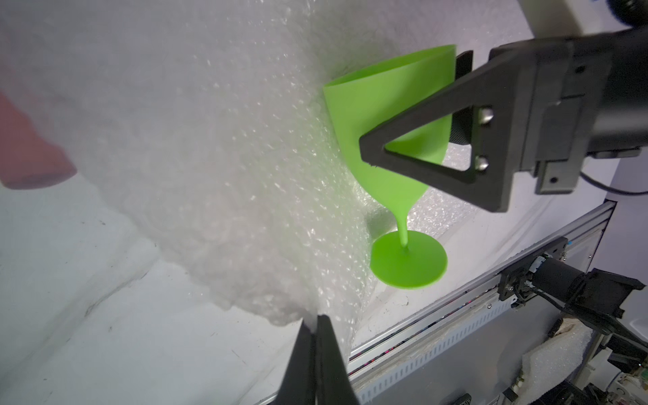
In this picture, how far from the camera is the spot at (395, 41)? -> approximately 194 millimetres
Find the real distance, not the image one, between the spot at (117, 331) and the spot at (534, 153). -> approximately 298 millimetres
Tell me the distance from the viewpoint to the spot at (390, 120). -> approximately 134 millimetres
the depth at the spot at (117, 331)? -> approximately 180 millimetres
Let me know the depth of the spot at (553, 134). -> approximately 104 millimetres
